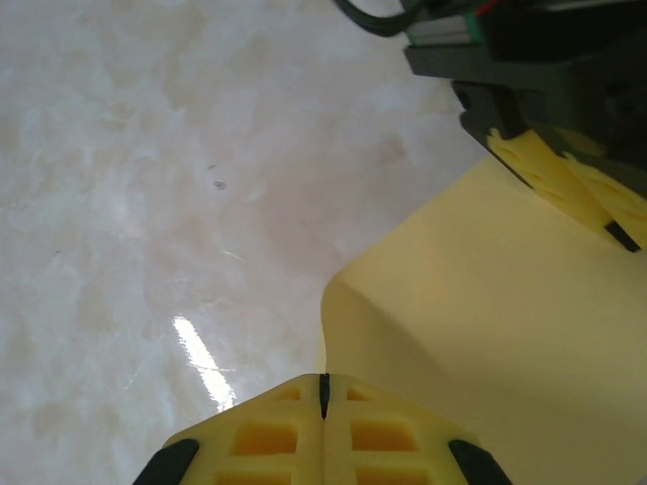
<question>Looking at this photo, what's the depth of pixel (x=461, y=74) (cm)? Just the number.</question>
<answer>9.4</answer>
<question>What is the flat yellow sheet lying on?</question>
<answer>The flat yellow sheet is lying on a pale, mottled, shiny surface.</answer>
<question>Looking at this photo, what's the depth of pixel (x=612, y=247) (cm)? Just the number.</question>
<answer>12.7</answer>
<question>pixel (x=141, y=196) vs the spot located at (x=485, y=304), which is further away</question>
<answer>pixel (x=141, y=196)</answer>
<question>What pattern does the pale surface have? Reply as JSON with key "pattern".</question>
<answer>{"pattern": "mottled, marble-like"}</answer>
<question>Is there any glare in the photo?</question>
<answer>Yes, a bright streak at lower left</answer>
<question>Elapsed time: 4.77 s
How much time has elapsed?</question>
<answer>The elapsed time is 4.77 s.</answer>
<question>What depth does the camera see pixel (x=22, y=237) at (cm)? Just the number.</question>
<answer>18.3</answer>
